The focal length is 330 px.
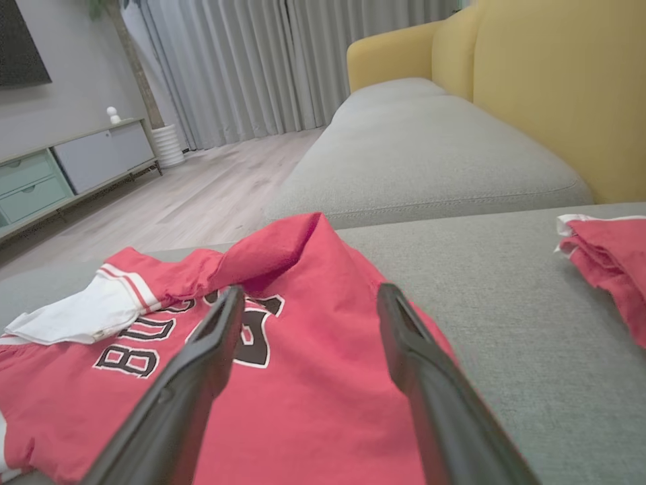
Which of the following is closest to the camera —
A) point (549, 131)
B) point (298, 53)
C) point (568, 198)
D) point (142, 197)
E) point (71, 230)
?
point (568, 198)

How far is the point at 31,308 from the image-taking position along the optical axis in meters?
0.369

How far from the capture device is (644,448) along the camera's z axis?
0.458ft

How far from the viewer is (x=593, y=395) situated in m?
0.165

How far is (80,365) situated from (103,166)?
2539 mm

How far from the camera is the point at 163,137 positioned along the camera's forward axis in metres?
3.012

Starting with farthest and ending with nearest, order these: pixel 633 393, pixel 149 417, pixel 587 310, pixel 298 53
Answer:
pixel 298 53
pixel 587 310
pixel 633 393
pixel 149 417

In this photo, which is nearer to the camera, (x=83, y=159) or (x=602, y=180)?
(x=602, y=180)

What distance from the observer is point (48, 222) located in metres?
2.260

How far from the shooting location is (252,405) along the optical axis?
18.7 centimetres

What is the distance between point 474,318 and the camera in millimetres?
225

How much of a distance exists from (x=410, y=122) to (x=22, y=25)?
2.671m

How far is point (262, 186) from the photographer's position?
79.35 inches

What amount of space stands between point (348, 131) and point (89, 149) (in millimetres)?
2047

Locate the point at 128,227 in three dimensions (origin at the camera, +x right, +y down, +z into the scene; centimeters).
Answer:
(-109.0, -8.5, 181.8)

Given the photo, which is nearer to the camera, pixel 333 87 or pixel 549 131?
pixel 549 131

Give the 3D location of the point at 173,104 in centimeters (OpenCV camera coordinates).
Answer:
(-163.3, -149.7, 364.8)

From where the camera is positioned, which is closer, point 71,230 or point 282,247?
point 282,247

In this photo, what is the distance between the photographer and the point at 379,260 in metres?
0.315

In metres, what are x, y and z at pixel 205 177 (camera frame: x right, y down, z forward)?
(-0.888, -0.488, 2.512)

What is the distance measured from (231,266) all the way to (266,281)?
3.8cm

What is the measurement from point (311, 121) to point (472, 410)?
369.9cm

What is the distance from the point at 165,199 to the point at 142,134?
88.8 cm
